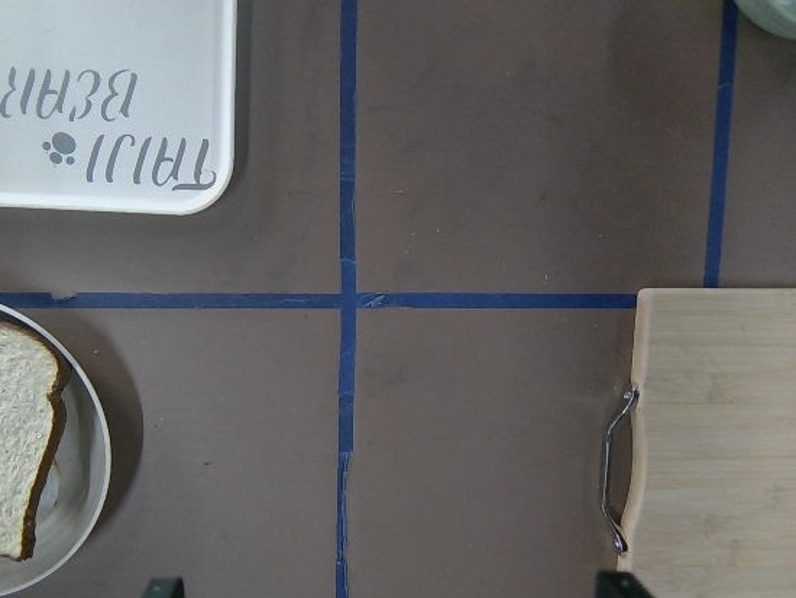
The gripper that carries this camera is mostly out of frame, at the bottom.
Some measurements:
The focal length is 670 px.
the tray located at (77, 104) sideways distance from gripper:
Left by 7 inches.
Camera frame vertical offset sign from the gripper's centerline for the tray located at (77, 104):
Up.
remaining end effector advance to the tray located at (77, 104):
11 inches.
